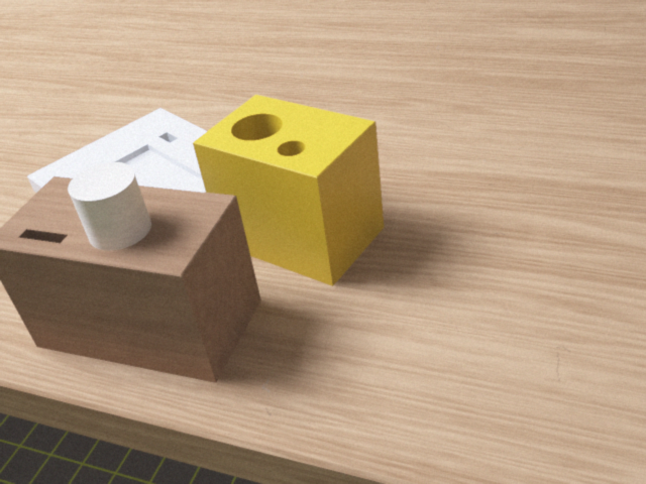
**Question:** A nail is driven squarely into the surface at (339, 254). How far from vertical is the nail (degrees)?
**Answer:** 90°

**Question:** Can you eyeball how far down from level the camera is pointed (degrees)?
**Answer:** 39°

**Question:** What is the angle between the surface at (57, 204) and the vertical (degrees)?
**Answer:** 90°

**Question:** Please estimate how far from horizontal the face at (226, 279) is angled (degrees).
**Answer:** 90°

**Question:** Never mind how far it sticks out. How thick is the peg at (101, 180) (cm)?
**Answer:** 2.8 centimetres

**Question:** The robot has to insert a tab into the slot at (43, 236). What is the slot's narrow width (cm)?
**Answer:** 0.6 centimetres

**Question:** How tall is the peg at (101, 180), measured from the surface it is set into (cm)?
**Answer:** 2.7 centimetres

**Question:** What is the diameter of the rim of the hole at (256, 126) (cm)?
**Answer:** 2.7 centimetres

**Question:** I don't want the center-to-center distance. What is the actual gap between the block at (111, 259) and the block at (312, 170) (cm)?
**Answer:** 2.5 centimetres

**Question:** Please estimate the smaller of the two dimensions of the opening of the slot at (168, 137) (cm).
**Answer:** 0.7 centimetres

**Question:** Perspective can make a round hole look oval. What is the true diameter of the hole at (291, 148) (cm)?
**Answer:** 1.4 centimetres

